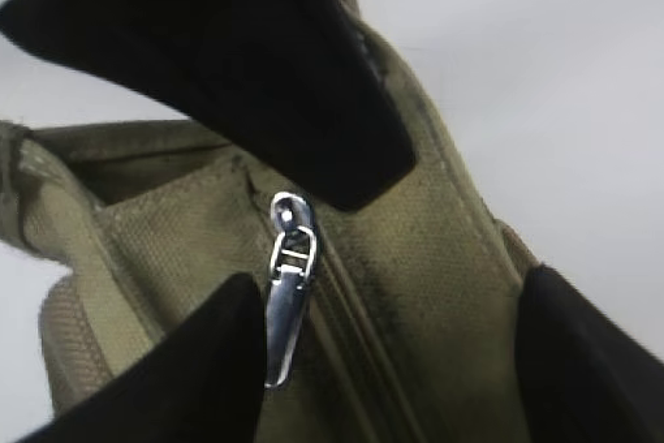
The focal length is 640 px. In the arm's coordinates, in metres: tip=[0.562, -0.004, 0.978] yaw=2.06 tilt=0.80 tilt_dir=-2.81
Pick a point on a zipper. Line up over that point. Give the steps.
Zipper: pixel (365, 358)
Going straight down, the gripper lands at: (378, 339)
Offset right in the image ≈ -0.003 m
Offset up in the image ≈ -0.003 m
Image right, in the arm's axes = (cos(yaw), sin(yaw)) = (cos(2.06), sin(2.06)) = (-0.470, 0.883)
Image up, in the arm's axes = (-sin(yaw), cos(yaw)) = (-0.883, -0.470)
Move = offset right × image right + offset up × image up = -0.003 × (-0.470, 0.883) + (-0.003) × (-0.883, -0.470) = (0.004, -0.001) m
Goal = tip + move = (0.562, -0.004) + (0.004, -0.001) = (0.566, -0.005) m
Length of the move = √(0.004² + (-0.001)²) = 0.004 m
Lined up to begin with (within 0.02 m)? 0.004 < 0.02, so yes
